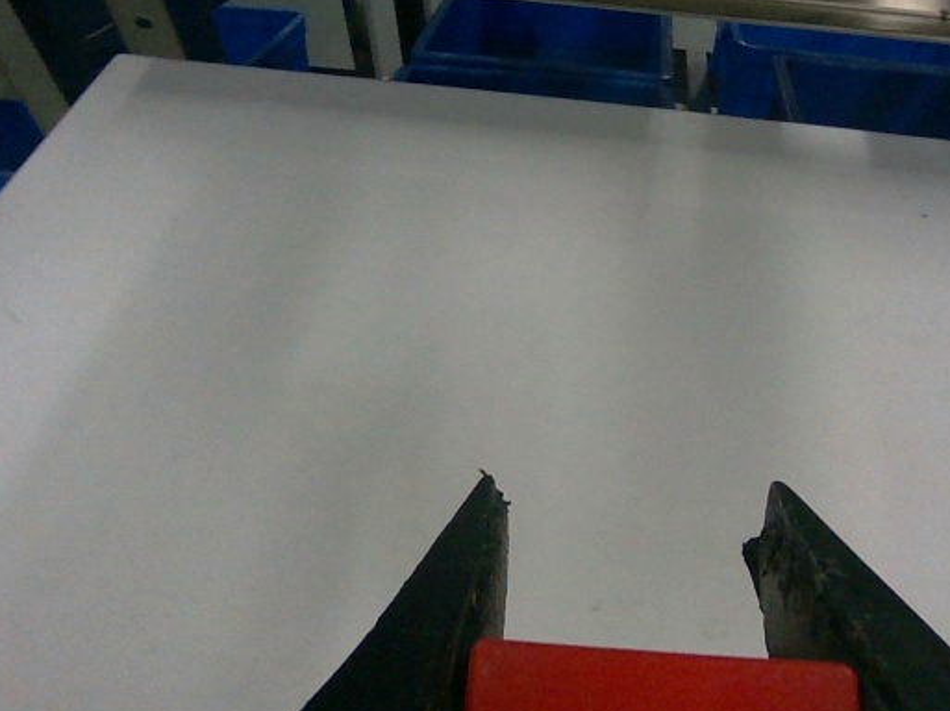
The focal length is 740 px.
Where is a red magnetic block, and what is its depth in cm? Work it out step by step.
Pixel: (660, 708)
Edges: (465, 703), (858, 703)
Span in pixels = 858 - 465 = 393 px
True span ≈ 3.4 cm
Depth = focal length × true span / span in pixels = 740 × 3.4 / 393 = 6.4 cm
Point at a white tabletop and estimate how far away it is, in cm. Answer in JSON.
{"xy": [512, 286], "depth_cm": 35.9}
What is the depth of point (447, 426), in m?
0.310
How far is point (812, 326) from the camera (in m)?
0.353
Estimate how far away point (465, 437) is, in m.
0.308
